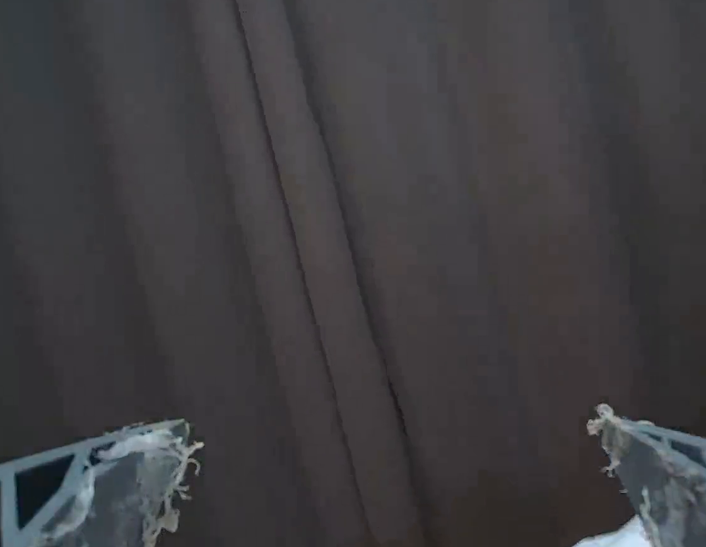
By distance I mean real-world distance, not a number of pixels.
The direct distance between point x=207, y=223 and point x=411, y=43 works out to forty-two centimetres.
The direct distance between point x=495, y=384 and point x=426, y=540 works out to twenty-nine centimetres.
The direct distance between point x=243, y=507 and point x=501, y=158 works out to seventy centimetres.
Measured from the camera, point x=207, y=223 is ninety-six centimetres away.
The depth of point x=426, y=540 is one hundred one centimetres.
